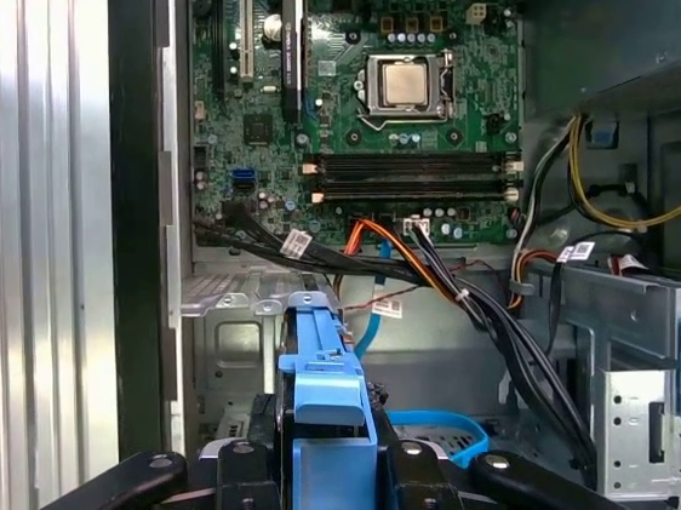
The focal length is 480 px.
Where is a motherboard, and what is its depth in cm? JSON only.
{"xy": [356, 50], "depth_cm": 35.4}
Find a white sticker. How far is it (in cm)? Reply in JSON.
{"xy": [297, 242], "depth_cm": 28.8}
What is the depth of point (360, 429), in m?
0.13
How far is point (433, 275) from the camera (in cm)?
30.7
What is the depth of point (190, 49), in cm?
35.3
